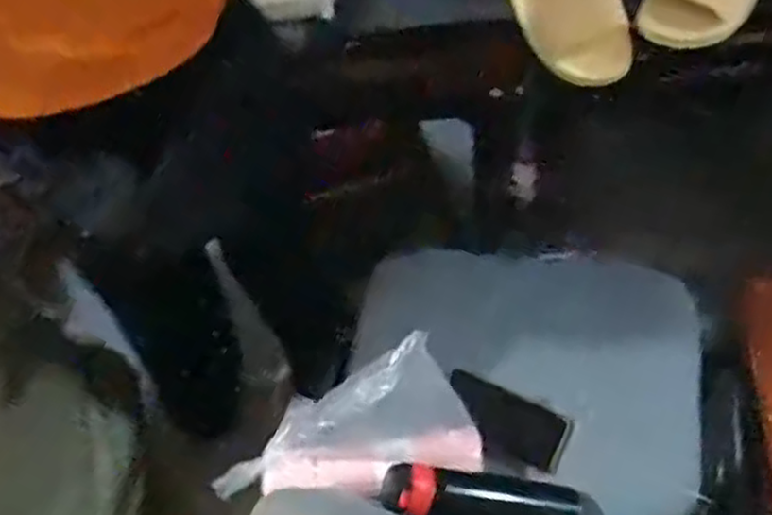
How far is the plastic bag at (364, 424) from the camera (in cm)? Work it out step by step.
Endpoints: (216, 495), (445, 375)
Real size ≈ 29.1 cm
Size in pixels = sqrt((445 - 216)^2 + (495 - 375)^2) = 259 px
Focal length ≈ 740 px
Depth = focal length * real size / size in pixels = 740 * 29.1 / 259 = 83.1 cm
